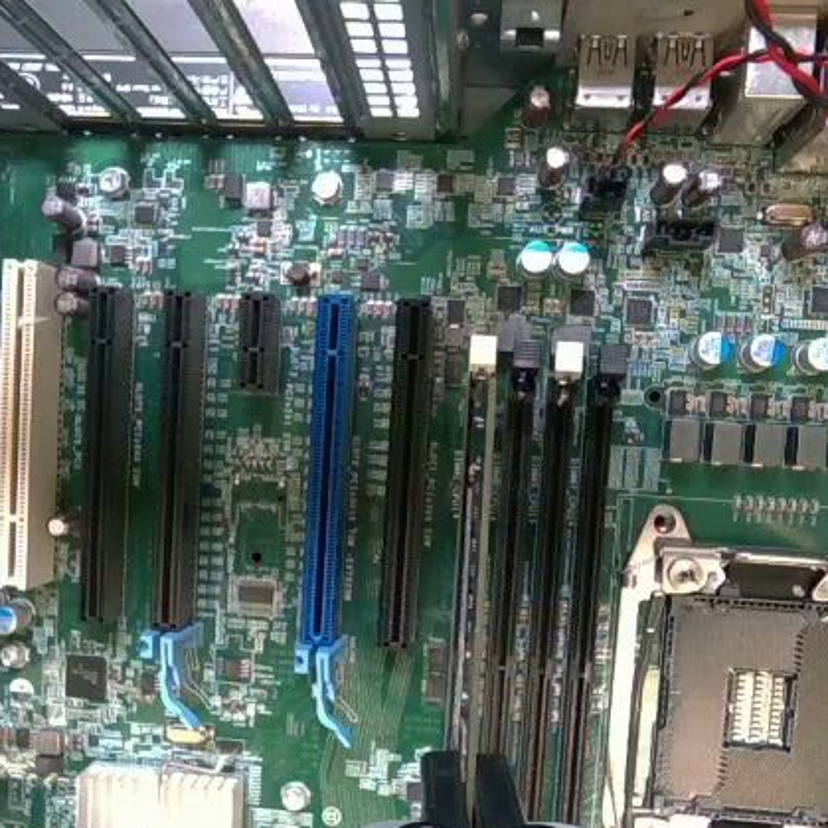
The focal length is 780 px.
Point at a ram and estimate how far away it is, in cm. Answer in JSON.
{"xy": [471, 554], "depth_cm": 20.7}
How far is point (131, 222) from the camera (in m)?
0.211
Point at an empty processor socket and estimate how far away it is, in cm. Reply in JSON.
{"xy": [761, 702], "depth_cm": 20.3}
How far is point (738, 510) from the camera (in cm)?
20.2
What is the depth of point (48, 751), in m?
0.218
